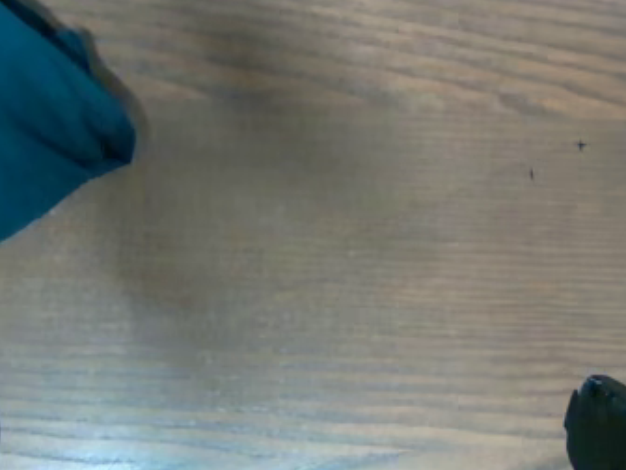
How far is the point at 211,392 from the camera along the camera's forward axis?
0.292 m

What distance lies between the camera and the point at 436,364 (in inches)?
12.52

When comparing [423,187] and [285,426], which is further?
[423,187]

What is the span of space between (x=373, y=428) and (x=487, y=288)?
3.76 inches

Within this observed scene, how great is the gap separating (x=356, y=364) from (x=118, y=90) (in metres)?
0.187

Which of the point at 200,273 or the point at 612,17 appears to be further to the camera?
the point at 612,17

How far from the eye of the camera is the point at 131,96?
309 millimetres

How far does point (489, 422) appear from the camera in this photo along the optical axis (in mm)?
318

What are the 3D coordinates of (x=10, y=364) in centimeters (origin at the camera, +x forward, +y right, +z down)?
(27.5, -14.0, 6.0)

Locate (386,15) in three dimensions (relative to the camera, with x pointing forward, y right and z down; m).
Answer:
(0.350, 0.043, -0.128)

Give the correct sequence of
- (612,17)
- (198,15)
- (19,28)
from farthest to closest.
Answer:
1. (612,17)
2. (198,15)
3. (19,28)

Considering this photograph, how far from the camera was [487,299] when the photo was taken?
331mm

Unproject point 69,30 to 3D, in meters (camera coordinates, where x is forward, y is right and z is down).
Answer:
(0.308, -0.129, -0.108)

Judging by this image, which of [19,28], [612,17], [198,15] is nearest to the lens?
[19,28]

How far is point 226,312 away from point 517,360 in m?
0.155

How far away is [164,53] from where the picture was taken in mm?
317

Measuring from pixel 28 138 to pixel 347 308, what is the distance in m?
0.171

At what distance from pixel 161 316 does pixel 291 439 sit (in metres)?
0.086

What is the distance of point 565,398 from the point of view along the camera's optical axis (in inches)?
12.98

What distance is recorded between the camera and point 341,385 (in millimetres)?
306

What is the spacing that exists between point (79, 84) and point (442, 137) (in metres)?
0.196

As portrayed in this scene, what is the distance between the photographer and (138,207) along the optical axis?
0.300 metres
